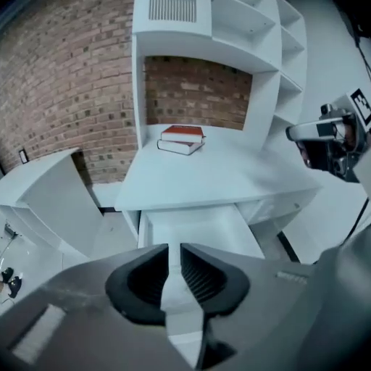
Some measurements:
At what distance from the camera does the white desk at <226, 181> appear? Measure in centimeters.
About 32 centimeters.

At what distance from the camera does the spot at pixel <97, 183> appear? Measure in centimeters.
About 81 centimeters.

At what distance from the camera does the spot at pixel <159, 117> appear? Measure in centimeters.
About 65 centimeters.

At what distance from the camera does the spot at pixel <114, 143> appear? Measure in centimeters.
About 67 centimeters.

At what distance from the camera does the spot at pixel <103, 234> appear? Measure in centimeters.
About 78 centimeters.

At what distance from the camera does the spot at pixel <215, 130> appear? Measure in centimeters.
About 71 centimeters.

